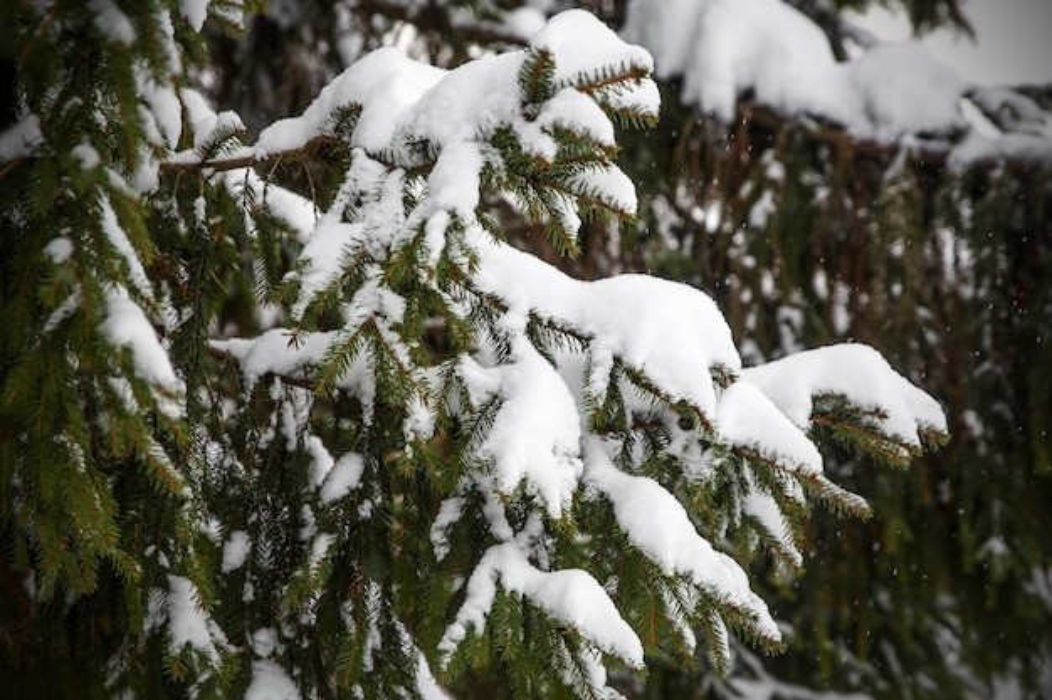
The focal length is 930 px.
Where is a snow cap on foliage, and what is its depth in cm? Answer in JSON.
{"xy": [849, 383], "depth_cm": 75.8}
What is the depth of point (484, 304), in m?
0.708
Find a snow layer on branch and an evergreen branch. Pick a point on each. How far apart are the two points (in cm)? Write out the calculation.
Snow layer on branch: pixel (620, 321), depth ≈ 69.4 cm
Evergreen branch: pixel (259, 160), depth ≈ 73.8 cm
Gap across the image ≈ 31.0 cm
Depth gap = 73.8 − 69.4 = 4.4 cm
Total distance = √(gap across the image² + depth gap²) = √(31.0² + 4.4²) = 31.3 cm
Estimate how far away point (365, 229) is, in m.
0.663
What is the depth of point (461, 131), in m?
0.641
